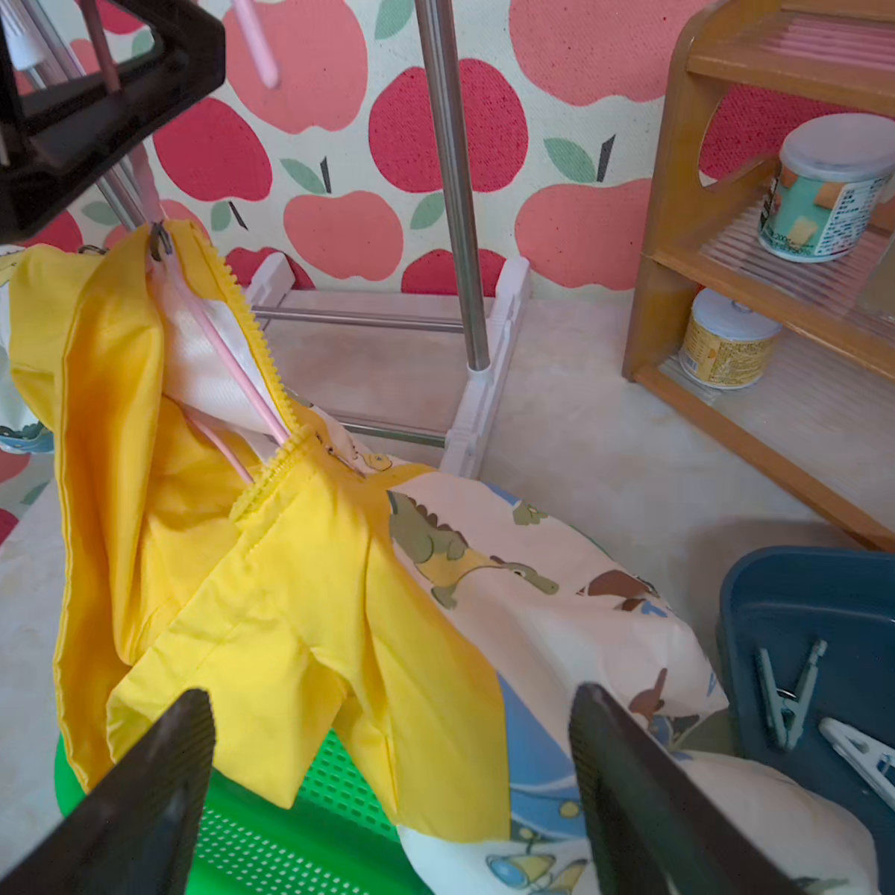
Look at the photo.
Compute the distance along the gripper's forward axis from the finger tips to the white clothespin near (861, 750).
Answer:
Estimated 5.7 in.
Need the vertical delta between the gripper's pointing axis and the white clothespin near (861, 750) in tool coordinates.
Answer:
9.1 in down in the tool frame.
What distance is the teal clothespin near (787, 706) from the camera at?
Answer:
13.4 in.
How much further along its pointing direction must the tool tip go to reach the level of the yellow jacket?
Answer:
Around 3.3 in to go.
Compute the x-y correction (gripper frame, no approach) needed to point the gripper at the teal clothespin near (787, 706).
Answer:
Move 10.7 in right and 8.7 in down.
